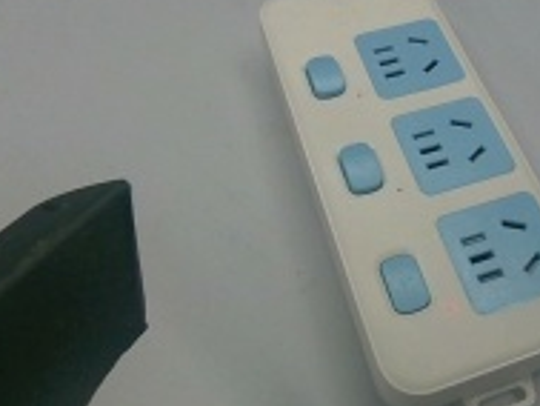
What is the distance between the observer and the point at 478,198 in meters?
0.193

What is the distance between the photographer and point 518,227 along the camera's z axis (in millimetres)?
186

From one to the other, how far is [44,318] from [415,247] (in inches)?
5.17

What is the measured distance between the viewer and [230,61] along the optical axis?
276 millimetres

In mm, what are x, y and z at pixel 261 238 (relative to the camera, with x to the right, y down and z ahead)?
(-2, 13, 229)

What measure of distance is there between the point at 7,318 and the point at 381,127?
16.0 cm

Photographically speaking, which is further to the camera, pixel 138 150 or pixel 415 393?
pixel 138 150

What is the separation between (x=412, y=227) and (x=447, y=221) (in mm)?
11

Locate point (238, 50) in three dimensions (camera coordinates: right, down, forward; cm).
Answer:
(-1.3, -6.8, 27.9)

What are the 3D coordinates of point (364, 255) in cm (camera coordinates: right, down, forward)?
(2.9, 1.6, 19.0)

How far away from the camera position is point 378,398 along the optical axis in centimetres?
19.6

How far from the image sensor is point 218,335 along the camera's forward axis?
0.700 feet

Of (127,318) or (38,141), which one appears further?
(38,141)

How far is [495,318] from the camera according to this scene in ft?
0.568

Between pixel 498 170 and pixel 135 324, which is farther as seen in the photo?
pixel 498 170

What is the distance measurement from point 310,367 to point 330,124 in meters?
0.081

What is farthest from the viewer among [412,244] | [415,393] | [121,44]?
[121,44]

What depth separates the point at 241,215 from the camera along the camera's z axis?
0.236m

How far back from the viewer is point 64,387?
0.263 feet

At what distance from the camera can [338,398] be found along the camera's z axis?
0.197 m

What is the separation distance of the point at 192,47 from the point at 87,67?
4.5cm

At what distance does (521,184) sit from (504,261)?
0.029 metres

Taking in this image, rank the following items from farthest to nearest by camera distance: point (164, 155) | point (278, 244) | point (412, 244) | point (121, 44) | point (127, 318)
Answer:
point (121, 44)
point (164, 155)
point (278, 244)
point (412, 244)
point (127, 318)
